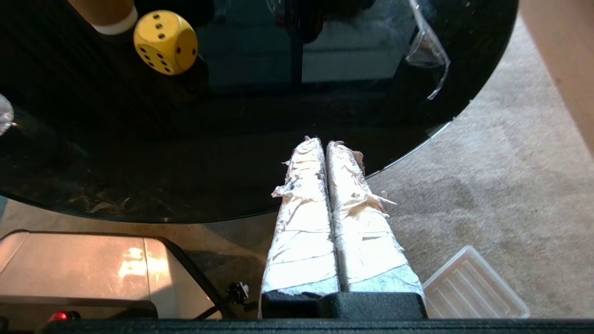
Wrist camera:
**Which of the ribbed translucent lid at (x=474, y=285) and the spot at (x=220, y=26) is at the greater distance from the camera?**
ribbed translucent lid at (x=474, y=285)

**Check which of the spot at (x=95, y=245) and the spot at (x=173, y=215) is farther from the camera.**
spot at (x=95, y=245)

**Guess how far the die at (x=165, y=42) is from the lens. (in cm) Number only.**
30.9

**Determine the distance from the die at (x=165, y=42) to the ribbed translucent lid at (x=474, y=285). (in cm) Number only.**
74.9

